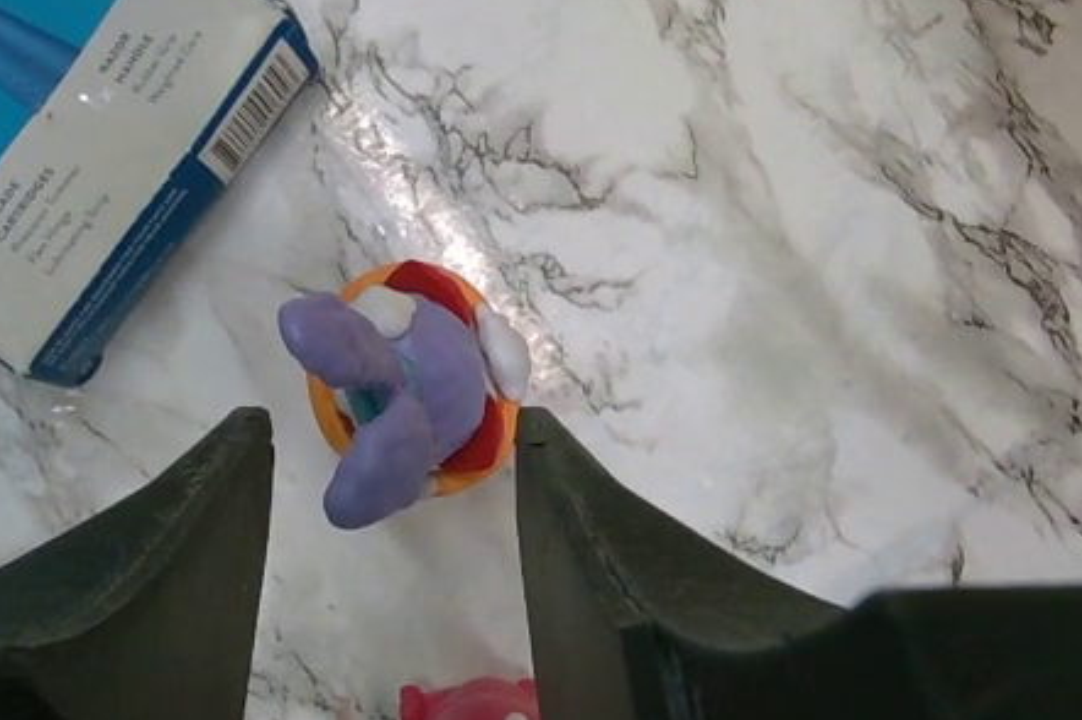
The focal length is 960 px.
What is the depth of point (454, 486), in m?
0.209
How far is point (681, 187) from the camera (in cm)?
26.3
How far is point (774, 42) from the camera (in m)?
0.268
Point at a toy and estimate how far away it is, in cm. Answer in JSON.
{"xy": [414, 368], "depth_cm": 18.2}
